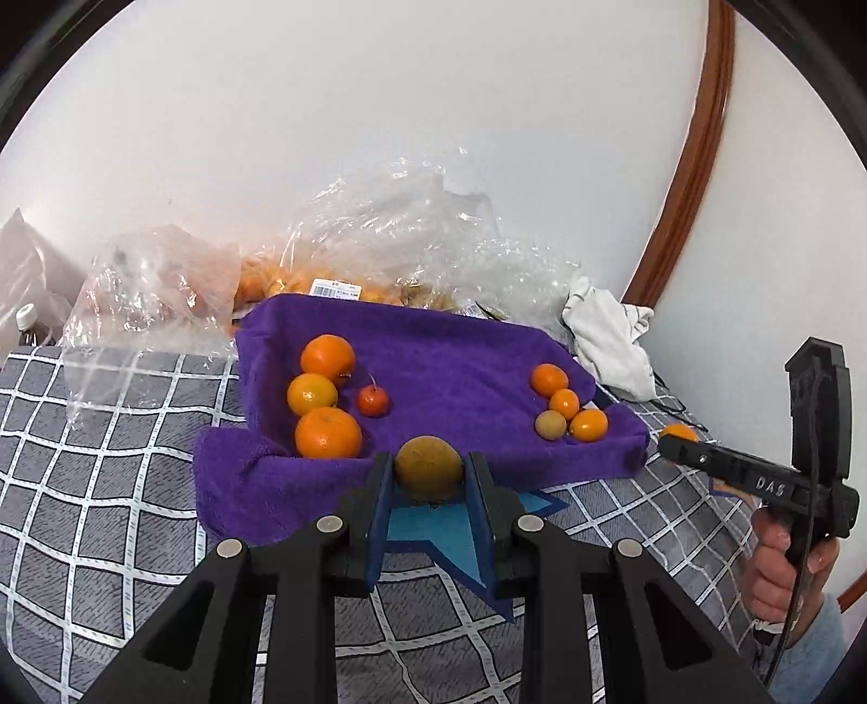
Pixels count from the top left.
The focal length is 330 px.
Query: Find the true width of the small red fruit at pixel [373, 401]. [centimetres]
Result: 2.5
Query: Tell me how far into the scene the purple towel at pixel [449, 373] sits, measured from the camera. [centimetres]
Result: 32.8
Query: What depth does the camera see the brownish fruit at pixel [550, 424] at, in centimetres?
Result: 27.4
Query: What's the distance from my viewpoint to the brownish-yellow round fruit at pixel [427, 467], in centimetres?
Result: 11.4
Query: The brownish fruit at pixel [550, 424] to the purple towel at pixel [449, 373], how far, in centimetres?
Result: 11.1
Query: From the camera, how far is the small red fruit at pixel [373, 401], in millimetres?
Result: 237
